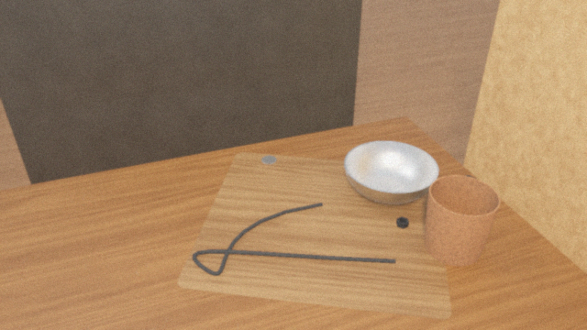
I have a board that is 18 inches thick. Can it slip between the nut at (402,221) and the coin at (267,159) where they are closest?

no

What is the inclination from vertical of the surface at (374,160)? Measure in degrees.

approximately 40 deg

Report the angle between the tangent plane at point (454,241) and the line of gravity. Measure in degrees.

approximately 4 deg

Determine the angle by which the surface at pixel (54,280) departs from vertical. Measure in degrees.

approximately 90 deg

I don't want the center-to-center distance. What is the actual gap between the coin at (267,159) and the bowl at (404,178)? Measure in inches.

approximately 5 inches

